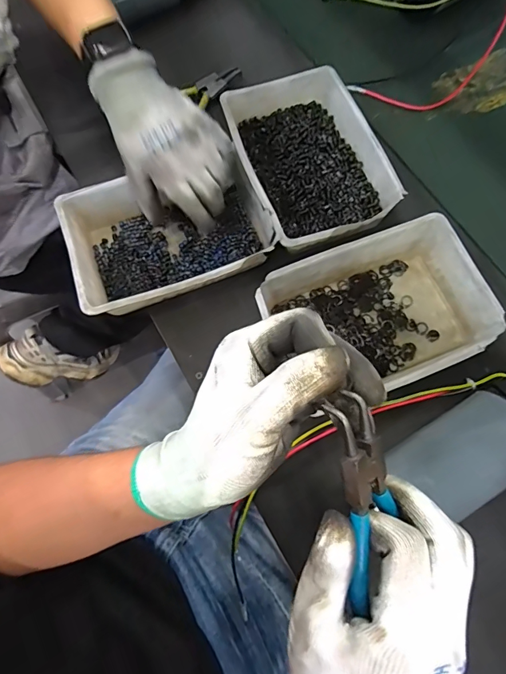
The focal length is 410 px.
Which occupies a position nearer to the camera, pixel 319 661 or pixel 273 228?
pixel 319 661

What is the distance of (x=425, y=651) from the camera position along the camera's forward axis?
0.624ft

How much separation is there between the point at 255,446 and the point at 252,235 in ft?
1.010

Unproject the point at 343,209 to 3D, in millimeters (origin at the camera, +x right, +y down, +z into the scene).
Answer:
(100, -141, 460)

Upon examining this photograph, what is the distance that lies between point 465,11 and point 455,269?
1.427 feet

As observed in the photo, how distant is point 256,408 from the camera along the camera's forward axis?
208mm

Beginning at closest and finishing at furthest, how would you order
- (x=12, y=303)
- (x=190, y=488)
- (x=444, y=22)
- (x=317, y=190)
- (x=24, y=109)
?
(x=190, y=488), (x=317, y=190), (x=444, y=22), (x=24, y=109), (x=12, y=303)

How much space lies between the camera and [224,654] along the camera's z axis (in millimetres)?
415

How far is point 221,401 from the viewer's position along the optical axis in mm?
227

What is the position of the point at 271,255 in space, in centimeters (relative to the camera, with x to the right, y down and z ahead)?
(2.0, -8.7, 44.2)

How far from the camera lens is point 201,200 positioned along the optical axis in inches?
16.24

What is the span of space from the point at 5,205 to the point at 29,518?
0.517 m

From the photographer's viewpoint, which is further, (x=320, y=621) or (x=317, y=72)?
(x=317, y=72)

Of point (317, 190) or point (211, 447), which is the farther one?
point (317, 190)

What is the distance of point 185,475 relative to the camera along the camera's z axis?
23.5cm

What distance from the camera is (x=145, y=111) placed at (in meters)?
0.373

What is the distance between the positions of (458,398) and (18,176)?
63.6 cm

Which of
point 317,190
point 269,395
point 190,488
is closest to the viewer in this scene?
point 269,395

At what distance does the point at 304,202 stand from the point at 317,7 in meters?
0.378

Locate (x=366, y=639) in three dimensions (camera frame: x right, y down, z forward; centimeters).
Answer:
(5.4, 14.3, 19.6)

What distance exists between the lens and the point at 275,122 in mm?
503

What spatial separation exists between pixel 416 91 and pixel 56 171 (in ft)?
1.843

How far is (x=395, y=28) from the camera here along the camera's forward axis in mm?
602
